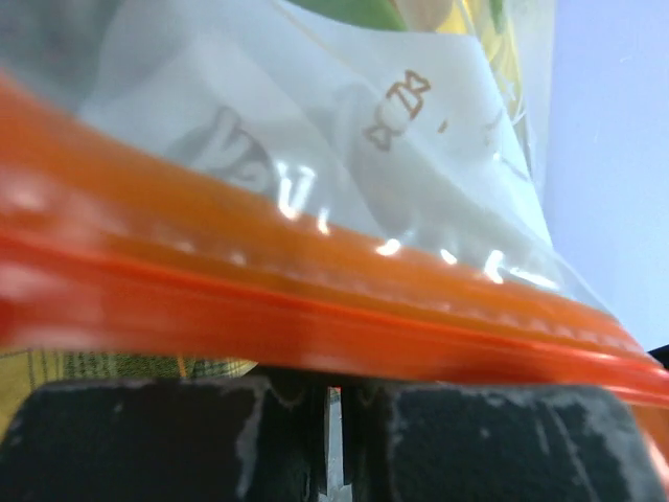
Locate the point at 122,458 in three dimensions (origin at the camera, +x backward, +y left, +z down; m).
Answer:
(-0.030, 0.016, 0.016)

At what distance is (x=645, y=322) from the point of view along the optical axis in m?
0.586

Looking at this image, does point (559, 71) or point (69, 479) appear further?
point (559, 71)

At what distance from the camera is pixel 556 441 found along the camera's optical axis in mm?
31

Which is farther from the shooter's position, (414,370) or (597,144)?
(597,144)

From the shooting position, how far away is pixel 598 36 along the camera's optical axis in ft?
2.052

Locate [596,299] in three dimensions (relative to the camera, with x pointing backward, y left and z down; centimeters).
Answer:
(-61.0, -38.6, 7.5)

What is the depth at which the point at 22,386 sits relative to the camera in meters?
0.113

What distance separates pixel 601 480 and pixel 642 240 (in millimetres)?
706

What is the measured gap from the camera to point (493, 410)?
32 mm

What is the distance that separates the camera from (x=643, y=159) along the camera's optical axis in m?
0.596

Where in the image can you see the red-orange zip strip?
[314,314]

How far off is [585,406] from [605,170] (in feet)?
2.330

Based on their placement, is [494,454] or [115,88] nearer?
[494,454]

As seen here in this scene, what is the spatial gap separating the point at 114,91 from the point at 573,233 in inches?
25.89

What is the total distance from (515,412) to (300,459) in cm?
3.5

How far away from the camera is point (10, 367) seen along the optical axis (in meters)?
0.110

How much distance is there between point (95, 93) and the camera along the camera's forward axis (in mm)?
140
